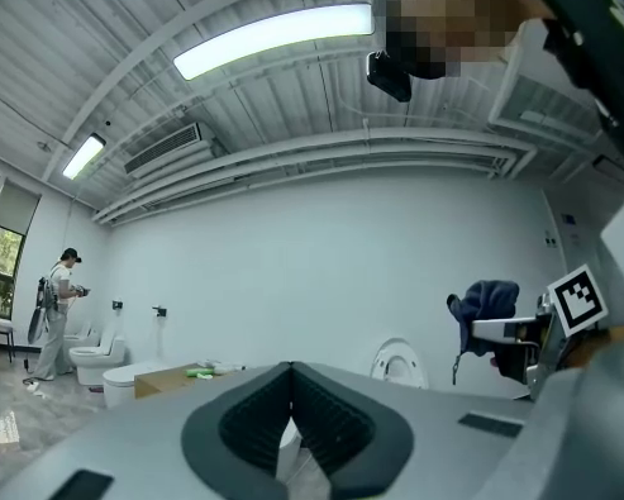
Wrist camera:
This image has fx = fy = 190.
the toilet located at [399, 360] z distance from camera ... 121 cm
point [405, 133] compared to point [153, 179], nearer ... point [405, 133]
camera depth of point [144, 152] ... 150 cm
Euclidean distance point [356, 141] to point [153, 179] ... 224 cm
